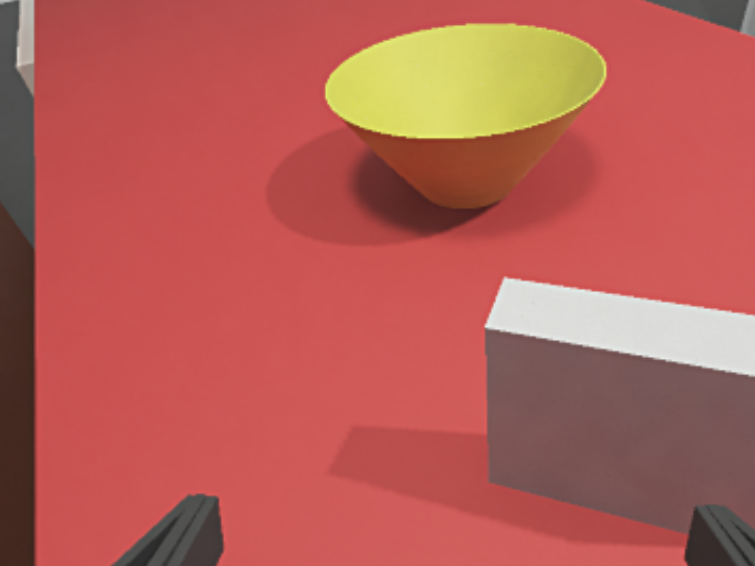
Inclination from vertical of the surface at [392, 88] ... 34 degrees
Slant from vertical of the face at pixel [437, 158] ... 33 degrees
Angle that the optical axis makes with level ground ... 39 degrees
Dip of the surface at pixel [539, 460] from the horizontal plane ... 90 degrees
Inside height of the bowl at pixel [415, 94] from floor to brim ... 6.5 centimetres
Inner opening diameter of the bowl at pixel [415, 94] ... 15.3 centimetres
